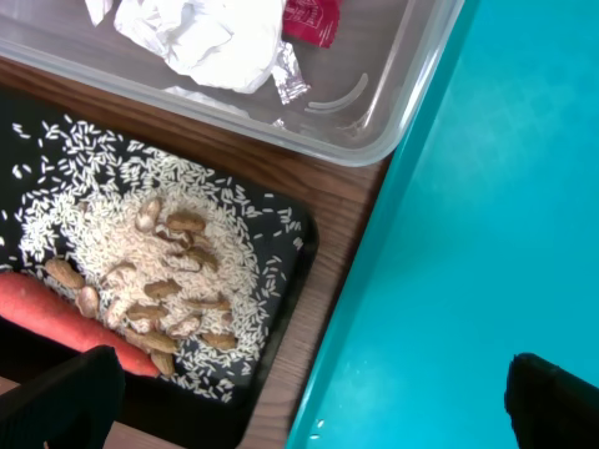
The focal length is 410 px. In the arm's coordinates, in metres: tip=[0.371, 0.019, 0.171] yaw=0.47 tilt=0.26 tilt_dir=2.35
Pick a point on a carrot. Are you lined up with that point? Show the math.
Carrot: at (21, 299)
Spot straight below the gripper: (337, 222)
Gap right in the image ≈ -0.216 m
Gap up in the image ≈ -0.056 m
Image right, in the arm's axes = (cos(yaw), sin(yaw)) = (cos(0.47), sin(0.47)) = (0.892, 0.453)
Image up, in the arm's axes = (-sin(yaw), cos(yaw)) = (-0.453, 0.892)
Move = gap right * image right + gap up * image up = -0.216 * (0.892, 0.453) + (-0.056) * (-0.453, 0.892) = (-0.167, -0.148) m
Target = tip + move = (0.371, 0.019) + (-0.167, -0.148) = (0.204, -0.129) m
Length of the move = sqrt((-0.167)^2 + (-0.148)^2) = 0.223 m
Lined up (within 0.02 m)? 0.223 >= 0.02, so no
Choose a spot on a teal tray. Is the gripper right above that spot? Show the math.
Teal tray: at (537, 248)
Spot straight below the gripper: (337, 222)
Gap right in the image ≈ 0.130 m
Gap up in the image ≈ -0.014 m
Image right, in the arm's axes = (cos(yaw), sin(yaw)) = (cos(0.47), sin(0.47)) = (0.892, 0.453)
Image up, in the arm's axes = (-sin(yaw), cos(yaw)) = (-0.453, 0.892)
Move = gap right * image right + gap up * image up = 0.130 * (0.892, 0.453) + (-0.014) * (-0.453, 0.892) = (0.122, 0.046) m
Target = tip + move = (0.371, 0.019) + (0.122, 0.046) = (0.493, 0.065) m
Length of the move = sqrt(0.122^2 + 0.046^2) = 0.130 m
Lined up (within 0.02 m)? 0.130 >= 0.02, so no
